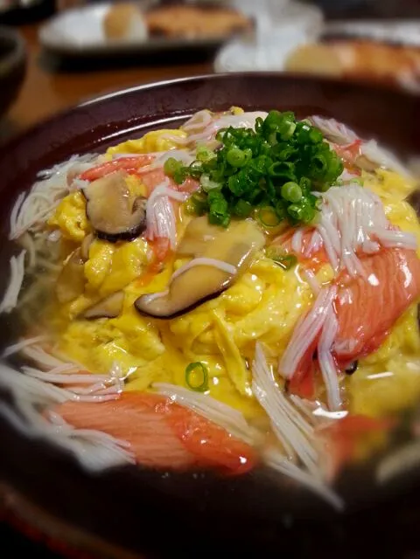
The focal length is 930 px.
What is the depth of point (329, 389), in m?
0.289
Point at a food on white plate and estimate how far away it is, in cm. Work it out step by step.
Location: (196, 21)
Edge pixels: (146, 19), (251, 22)
Size in pixels = sqrt((251 - 146)^2 + (22 - 19)^2) = 105 px
Physical size ≈ 7.6 cm
Depth = focal length * physical size / size in pixels = 930 * 7.6 / 105 = 67.3 cm
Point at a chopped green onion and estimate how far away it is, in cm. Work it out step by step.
Location: (262, 172)
Edge pixels: (175, 181), (339, 160)
Size in pixels = sqrt((339 - 175)^2 + (181 - 160)^2) = 165 px
Physical size ≈ 5.4 cm
Depth = focal length * physical size / size in pixels = 930 * 5.4 / 165 = 30.4 cm
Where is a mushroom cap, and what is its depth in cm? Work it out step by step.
Location: (203, 273)
Edge pixels: (147, 315), (254, 222)
Size in pixels = sqrt((254 - 147)^2 + (315 - 222)^2) = 142 px
Physical size ≈ 4.5 cm
Depth = focal length * physical size / size in pixels = 930 * 4.5 / 142 = 29.5 cm
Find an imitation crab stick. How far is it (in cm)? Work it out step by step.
Location: (162, 432)
Edge pixels: (60, 404), (255, 460)
Size in pixels = sqrt((255 - 60)^2 + (460 - 404)^2) = 203 px
Physical size ≈ 6.0 cm
Depth = focal length * physical size / size in pixels = 930 * 6.0 / 203 = 27.5 cm
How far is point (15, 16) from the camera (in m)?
0.736
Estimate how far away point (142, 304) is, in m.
0.292
